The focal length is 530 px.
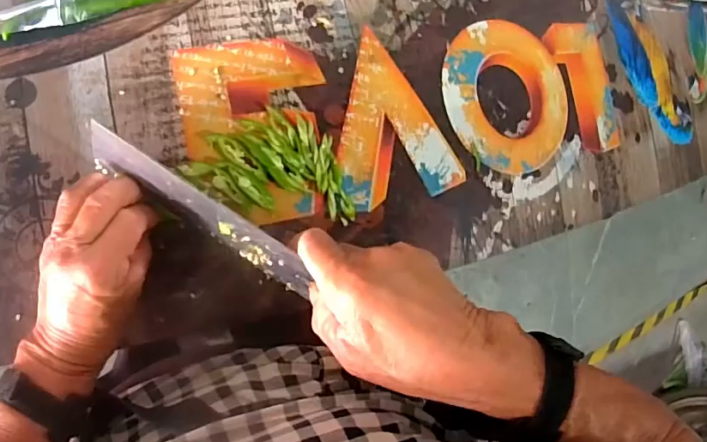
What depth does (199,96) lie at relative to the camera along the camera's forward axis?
0.360 m

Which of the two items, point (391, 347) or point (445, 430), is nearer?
point (391, 347)

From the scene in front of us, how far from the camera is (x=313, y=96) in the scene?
1.290 feet

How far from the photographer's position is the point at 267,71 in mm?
379

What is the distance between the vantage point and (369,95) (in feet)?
1.350

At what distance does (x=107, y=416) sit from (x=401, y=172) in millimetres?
298

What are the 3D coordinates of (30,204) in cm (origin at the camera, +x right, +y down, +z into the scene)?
(-22.0, -1.0, 31.3)

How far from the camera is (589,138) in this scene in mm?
516

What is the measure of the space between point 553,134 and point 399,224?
0.197 m

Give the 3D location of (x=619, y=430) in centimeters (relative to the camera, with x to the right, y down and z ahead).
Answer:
(16.4, 12.0, 26.6)

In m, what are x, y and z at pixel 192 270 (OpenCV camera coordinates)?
(-0.113, 0.036, 0.358)

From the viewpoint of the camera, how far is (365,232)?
41.0 cm

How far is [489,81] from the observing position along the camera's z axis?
46.2cm

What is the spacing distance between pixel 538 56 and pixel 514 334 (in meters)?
0.319

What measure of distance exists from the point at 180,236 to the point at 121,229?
2.75 inches

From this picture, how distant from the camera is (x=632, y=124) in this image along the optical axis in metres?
0.551

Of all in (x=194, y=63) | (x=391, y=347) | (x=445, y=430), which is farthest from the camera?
(x=194, y=63)

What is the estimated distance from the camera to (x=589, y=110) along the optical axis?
1.701 ft

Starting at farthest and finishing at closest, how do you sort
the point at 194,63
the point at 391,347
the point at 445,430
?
the point at 194,63 > the point at 445,430 > the point at 391,347

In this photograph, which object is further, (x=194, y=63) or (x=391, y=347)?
(x=194, y=63)

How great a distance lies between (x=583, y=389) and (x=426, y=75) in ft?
0.912

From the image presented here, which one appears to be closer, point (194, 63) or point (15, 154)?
point (15, 154)

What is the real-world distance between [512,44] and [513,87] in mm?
42
